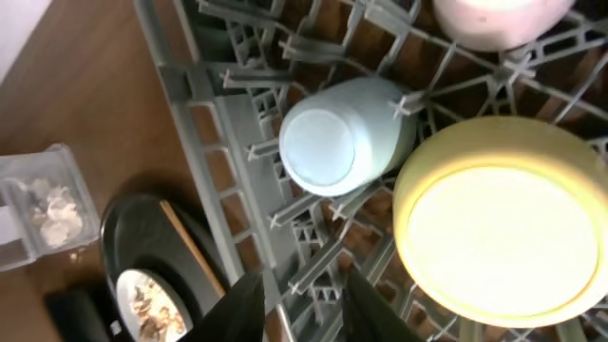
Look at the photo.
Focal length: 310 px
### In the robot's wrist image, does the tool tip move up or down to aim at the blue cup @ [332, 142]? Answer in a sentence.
For pointing at the blue cup @ [332, 142], the required shift in the wrist image is up.

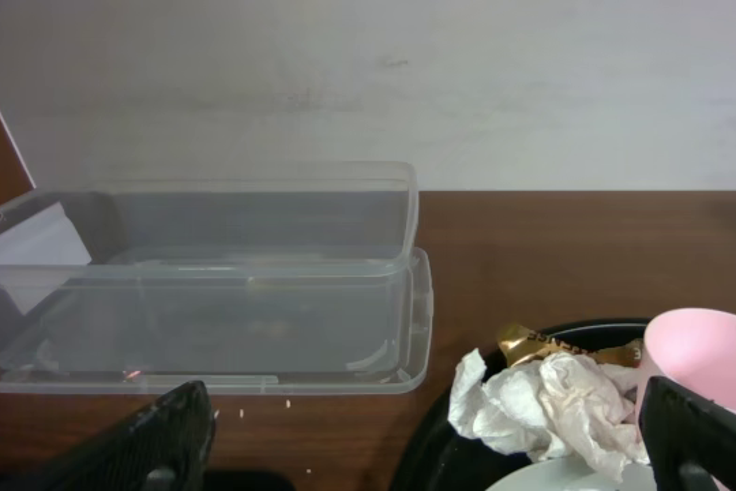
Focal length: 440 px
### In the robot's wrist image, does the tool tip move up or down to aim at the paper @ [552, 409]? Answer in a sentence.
For pointing at the paper @ [552, 409], the required shift in the wrist image is down.

